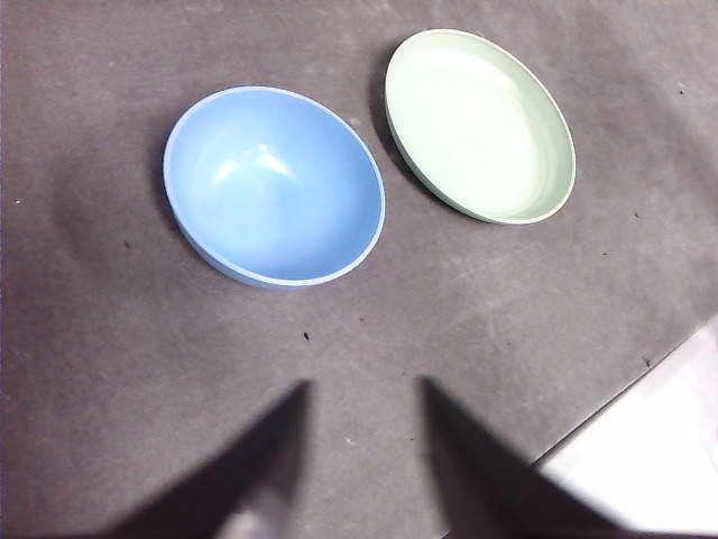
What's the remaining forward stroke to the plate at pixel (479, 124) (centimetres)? 39.7 cm.
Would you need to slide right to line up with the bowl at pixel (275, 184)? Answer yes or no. No.
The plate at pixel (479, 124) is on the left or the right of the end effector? Right.
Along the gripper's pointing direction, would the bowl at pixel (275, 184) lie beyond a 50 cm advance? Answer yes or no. No.
